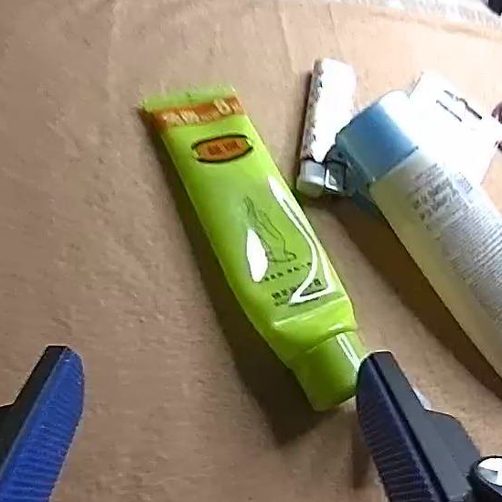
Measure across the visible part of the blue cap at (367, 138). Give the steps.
Real size ≈ 2.9 cm
Edge pixels: (347, 124), (401, 161)
Size in the image = √((401 - 347)² + (161 - 124)²) = 65 px
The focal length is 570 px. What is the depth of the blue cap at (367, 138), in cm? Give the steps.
Depth = focal length · real size / size in the image = 570 · 2.9 / 65 = 25.4 cm
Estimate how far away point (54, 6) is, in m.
0.281
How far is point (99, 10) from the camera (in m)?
0.285
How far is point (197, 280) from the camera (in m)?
0.222
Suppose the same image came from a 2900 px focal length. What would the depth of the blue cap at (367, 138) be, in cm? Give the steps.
Depth = focal length · real size / size in the image = 2900 · 2.9 / 65 = 129.4 cm
